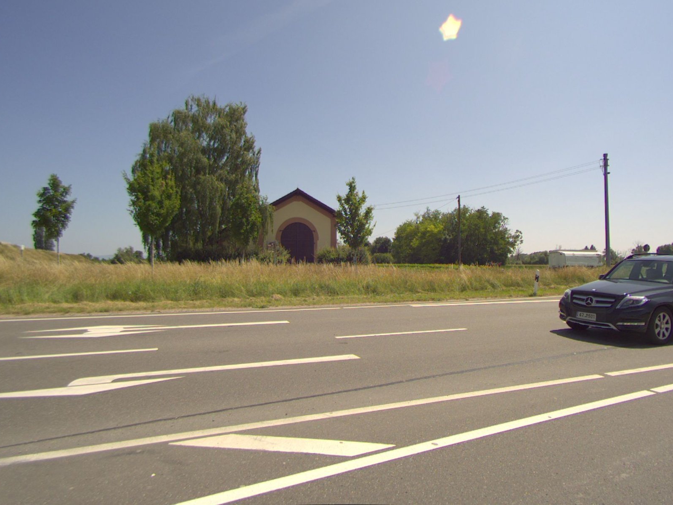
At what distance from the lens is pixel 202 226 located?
35.3 meters

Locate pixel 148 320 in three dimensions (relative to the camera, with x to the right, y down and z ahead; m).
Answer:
(-3.97, 1.38, 8.84)

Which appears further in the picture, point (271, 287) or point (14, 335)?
point (271, 287)

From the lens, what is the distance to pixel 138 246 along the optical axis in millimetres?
37482

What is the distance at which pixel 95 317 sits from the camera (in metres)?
9.14

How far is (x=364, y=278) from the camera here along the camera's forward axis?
55.8 ft

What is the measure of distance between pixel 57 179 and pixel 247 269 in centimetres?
1491

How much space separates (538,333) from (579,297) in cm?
144

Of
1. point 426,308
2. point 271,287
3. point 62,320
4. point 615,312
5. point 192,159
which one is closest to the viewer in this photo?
point 615,312

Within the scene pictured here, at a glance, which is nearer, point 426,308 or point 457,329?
point 457,329

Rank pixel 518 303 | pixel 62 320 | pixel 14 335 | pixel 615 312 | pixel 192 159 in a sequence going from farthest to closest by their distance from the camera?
pixel 192 159 > pixel 518 303 > pixel 62 320 > pixel 615 312 > pixel 14 335

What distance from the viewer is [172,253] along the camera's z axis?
41.9 meters

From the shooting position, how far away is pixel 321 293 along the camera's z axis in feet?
49.7

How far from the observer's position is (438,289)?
57.3 ft

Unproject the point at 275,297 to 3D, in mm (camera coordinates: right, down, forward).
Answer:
(-1984, 1428, 13602)

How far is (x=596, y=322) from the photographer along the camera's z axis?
30.0 feet

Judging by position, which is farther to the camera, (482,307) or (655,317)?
(482,307)

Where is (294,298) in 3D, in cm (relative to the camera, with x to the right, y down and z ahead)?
(-137, 143, 1356)

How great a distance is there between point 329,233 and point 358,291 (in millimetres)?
29542

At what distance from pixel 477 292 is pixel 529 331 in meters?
8.17

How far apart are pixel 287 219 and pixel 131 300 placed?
3253 centimetres

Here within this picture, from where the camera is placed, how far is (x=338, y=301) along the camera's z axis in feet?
42.5

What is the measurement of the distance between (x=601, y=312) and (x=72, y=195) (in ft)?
87.2
